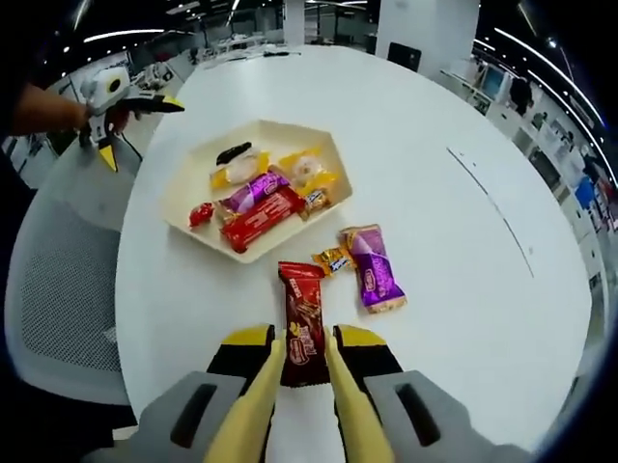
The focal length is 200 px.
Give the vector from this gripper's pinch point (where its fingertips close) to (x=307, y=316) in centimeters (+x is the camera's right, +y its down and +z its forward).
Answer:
(-1.0, 0.0, 0.4)

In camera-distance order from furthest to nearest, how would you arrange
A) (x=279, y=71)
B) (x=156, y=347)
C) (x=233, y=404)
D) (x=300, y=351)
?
(x=279, y=71), (x=156, y=347), (x=300, y=351), (x=233, y=404)

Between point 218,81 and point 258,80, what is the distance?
19.0 cm

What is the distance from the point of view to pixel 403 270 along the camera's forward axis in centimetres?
18.3

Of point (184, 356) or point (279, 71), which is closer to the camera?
point (184, 356)

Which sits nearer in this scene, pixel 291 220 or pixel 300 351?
pixel 300 351

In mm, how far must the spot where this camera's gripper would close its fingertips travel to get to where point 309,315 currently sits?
10

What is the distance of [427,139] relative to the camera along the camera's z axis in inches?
12.40

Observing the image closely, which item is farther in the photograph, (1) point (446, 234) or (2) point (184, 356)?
(1) point (446, 234)

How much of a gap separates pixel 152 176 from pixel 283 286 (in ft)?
0.967

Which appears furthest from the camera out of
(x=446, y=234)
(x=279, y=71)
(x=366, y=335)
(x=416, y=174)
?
(x=279, y=71)

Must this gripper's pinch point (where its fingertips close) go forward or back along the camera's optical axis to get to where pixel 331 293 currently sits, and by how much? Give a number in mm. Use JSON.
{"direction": "forward", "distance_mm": 45}

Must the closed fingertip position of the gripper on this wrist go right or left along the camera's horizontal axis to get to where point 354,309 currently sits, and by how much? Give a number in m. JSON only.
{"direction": "right", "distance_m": 0.031}

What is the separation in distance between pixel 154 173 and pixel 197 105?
282mm

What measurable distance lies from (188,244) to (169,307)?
0.072 metres

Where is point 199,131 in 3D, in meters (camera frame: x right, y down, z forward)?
(-0.208, -0.205, 0.323)

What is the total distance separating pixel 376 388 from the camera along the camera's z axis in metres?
0.049

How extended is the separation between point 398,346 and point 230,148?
314 mm

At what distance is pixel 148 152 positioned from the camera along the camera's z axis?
304 mm

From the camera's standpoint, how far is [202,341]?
0.485 feet

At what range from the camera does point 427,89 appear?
549 millimetres

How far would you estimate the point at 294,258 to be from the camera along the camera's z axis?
189 millimetres

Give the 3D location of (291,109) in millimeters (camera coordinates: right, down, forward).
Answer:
(-29, -254, 352)

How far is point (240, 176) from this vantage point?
218mm

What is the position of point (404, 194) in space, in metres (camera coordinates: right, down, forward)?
(0.125, -0.053, 0.235)

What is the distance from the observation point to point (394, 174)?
25.4 cm

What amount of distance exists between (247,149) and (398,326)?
0.876ft
